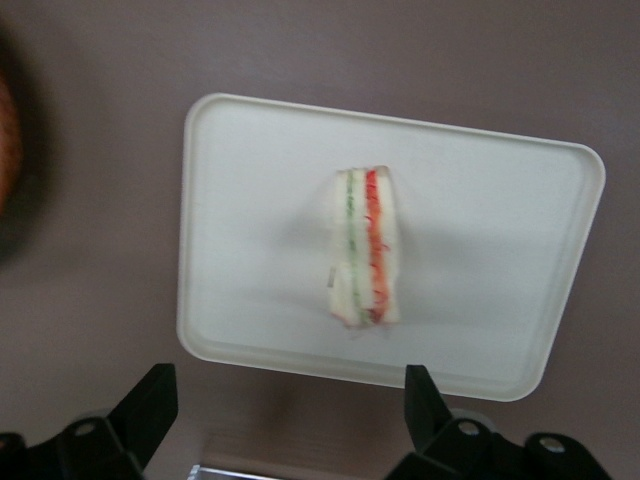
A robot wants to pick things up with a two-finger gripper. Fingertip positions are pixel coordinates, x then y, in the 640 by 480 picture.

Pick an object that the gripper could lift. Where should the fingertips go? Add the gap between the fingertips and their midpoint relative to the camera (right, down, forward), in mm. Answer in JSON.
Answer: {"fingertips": [[311, 289], [415, 300]], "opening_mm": 85, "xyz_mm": [33, 41, 318]}

